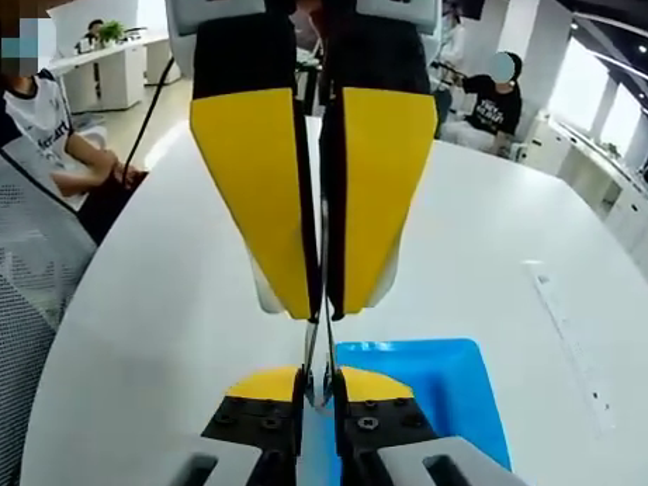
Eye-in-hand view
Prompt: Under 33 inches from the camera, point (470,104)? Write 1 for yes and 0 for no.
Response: 0

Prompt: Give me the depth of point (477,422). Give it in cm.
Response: 17.3

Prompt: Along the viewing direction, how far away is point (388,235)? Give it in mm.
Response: 62

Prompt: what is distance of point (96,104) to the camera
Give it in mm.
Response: 2345

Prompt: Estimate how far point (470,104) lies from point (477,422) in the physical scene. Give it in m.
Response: 2.225

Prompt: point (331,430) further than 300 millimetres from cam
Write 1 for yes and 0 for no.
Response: 0

